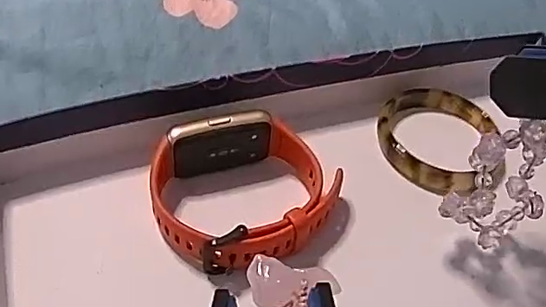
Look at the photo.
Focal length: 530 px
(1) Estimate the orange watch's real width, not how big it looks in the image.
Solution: 65mm.
